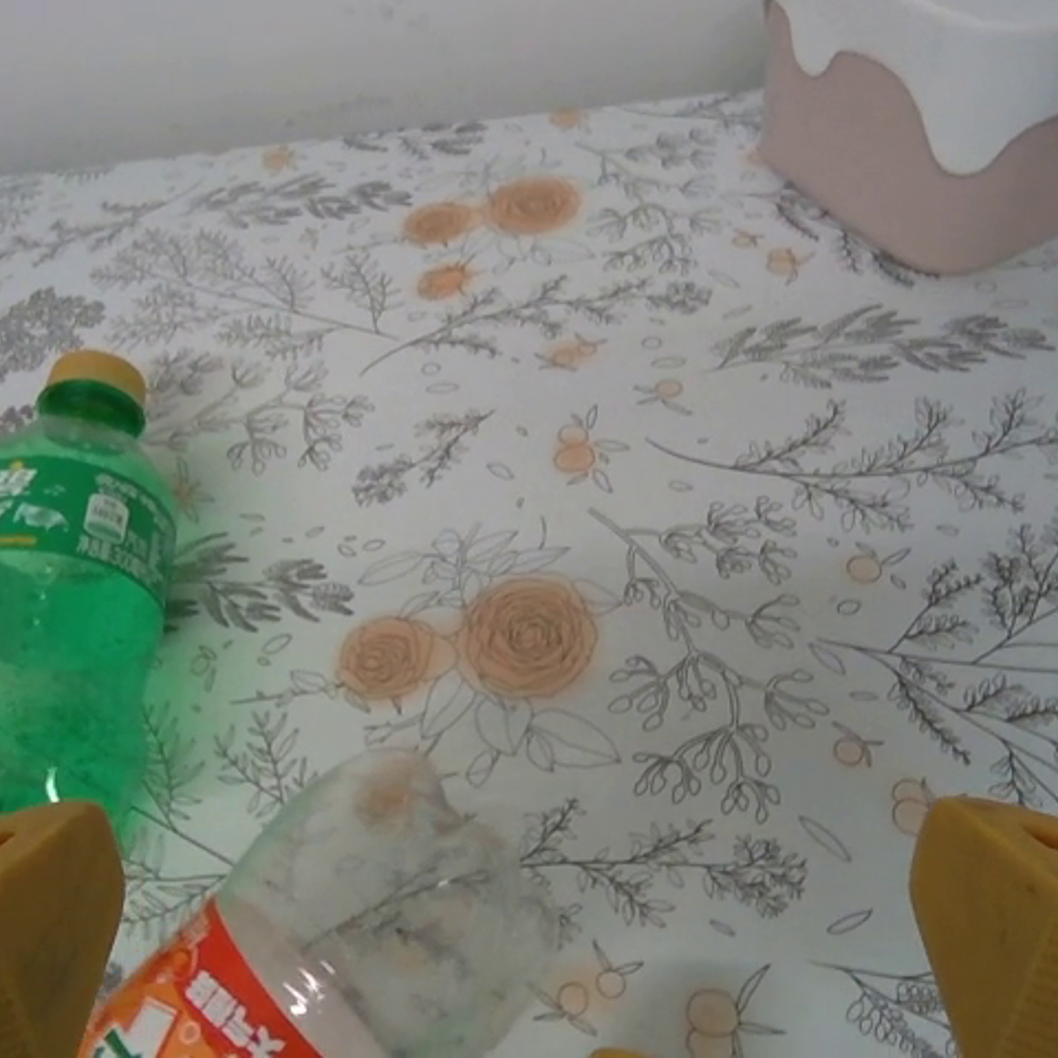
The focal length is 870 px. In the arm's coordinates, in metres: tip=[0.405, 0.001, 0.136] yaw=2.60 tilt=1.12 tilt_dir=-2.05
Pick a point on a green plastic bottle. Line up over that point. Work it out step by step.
Green plastic bottle: pixel (12, 715)
Going straight down, the gripper lands at: (592, 1022)
Offset right in the picture ≈ -0.124 m
Offset up in the picture ≈ 0.056 m
Picture right, in the arm's axes = (cos(yaw), sin(yaw)) = (cos(2.60), sin(2.60)) = (-0.857, 0.516)
Picture up, in the arm's axes = (-sin(yaw), cos(yaw)) = (-0.516, -0.857)
Move = offset right × picture right + offset up × picture up = -0.124 × (-0.857, 0.516) + 0.056 × (-0.516, -0.857) = (0.077, -0.112) m
New position = tip + move = (0.405, 0.001) + (0.077, -0.112) = (0.482, -0.111) m
Distance to move = √(0.077² + (-0.112)²) = 0.136 m
Lined up to begin with (within 0.02 m)? 0.136 ≥ 0.02, so no
